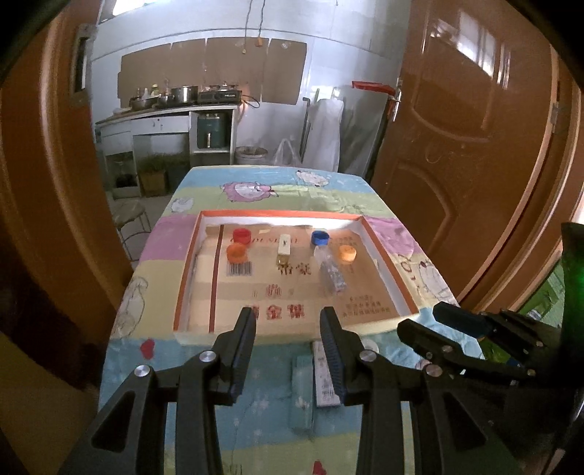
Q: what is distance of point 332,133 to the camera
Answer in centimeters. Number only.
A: 129.4
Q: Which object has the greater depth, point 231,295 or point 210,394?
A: point 231,295
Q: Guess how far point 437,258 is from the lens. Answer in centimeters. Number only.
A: 66.2
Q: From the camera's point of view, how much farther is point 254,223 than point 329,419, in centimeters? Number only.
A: 20.7
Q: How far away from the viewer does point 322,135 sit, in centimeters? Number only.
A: 131.3
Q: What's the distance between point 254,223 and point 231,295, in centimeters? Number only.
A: 15.4
